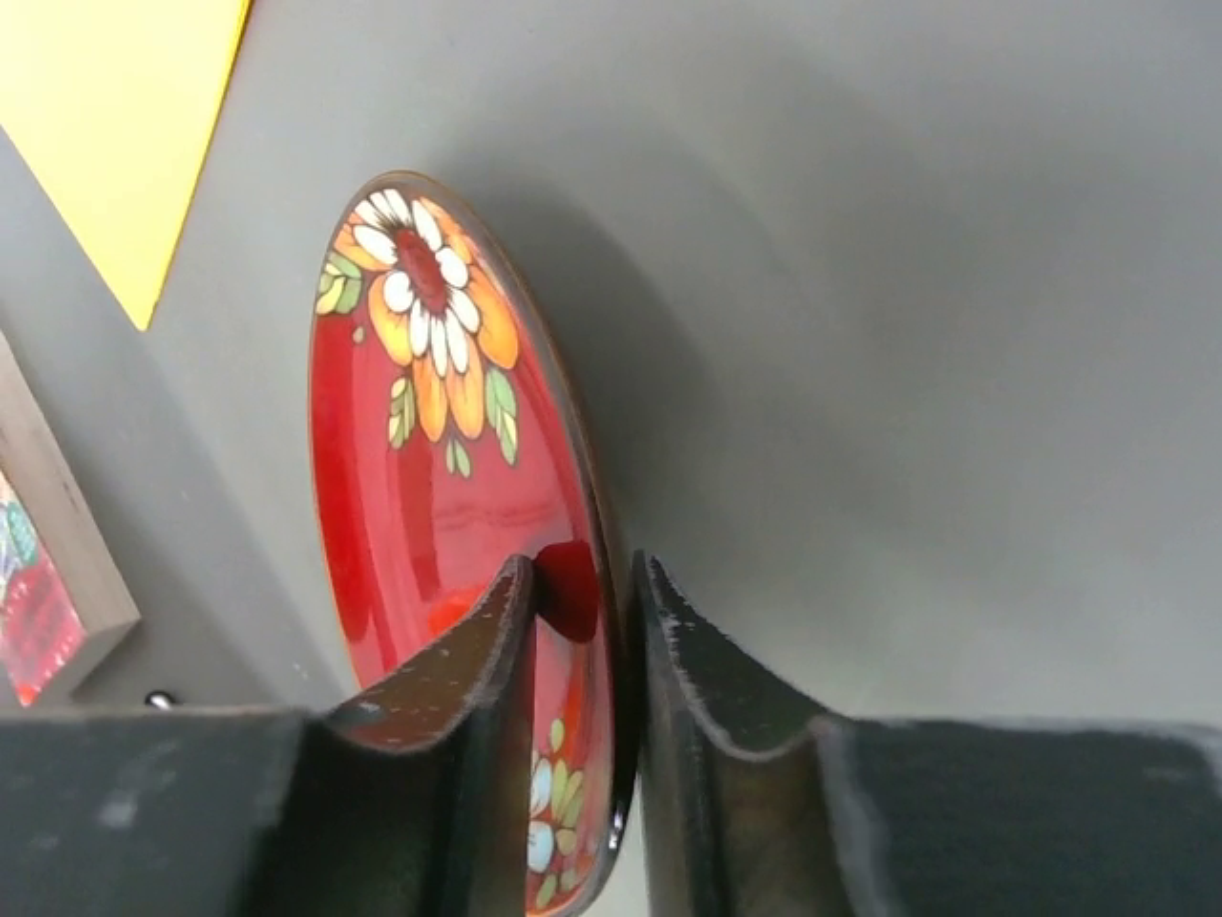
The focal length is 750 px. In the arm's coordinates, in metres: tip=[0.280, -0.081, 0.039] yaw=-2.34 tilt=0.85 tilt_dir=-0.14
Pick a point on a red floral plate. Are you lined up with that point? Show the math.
Red floral plate: at (451, 453)
Going straight down, the gripper lands at: (663, 530)
Error right in the picture ≈ -0.044 m
Error up in the picture ≈ 0.016 m
Picture right, in the arm's axes = (cos(yaw), sin(yaw)) = (cos(-2.34), sin(-2.34)) = (-0.696, -0.718)
Picture up, in the arm's axes = (-sin(yaw), cos(yaw)) = (0.718, -0.696)
Move = error right × picture right + error up × picture up = -0.044 × (-0.696, -0.718) + 0.016 × (0.718, -0.696) = (0.042, 0.020) m
Target = tip + move = (0.280, -0.081) + (0.042, 0.020) = (0.322, -0.061) m
Distance to move = √(0.042² + 0.020²) = 0.047 m
Lined up (within 0.02 m)? 0.047 ≥ 0.02, so no
